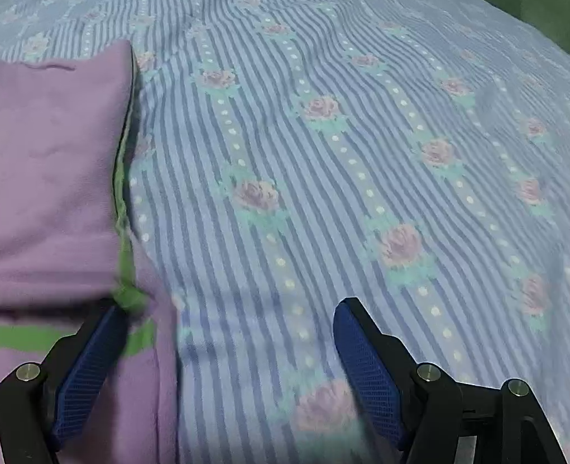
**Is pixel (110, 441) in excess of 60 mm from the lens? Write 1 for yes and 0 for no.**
1

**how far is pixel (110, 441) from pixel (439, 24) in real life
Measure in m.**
Approx. 0.367 m.

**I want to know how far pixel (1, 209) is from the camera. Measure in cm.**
Approx. 10.7 cm.

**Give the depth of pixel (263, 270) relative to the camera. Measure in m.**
Approx. 0.121 m.

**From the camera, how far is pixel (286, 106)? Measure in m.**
Approx. 0.169 m.

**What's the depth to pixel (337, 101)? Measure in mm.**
Approx. 174 mm.

